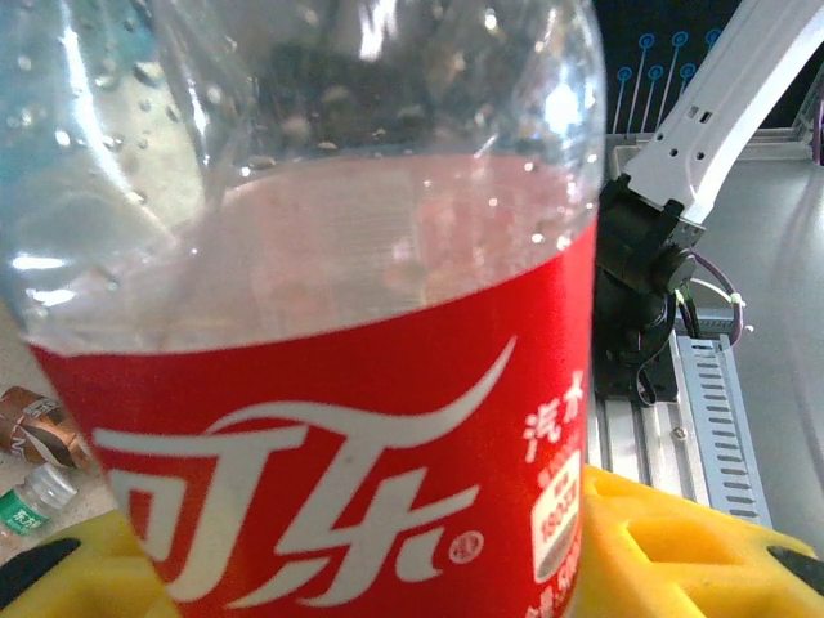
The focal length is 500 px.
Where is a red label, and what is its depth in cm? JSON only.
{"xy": [384, 469], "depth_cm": 4.8}
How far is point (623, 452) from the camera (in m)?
0.424
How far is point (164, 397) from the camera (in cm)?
4.5
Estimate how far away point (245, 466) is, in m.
0.046
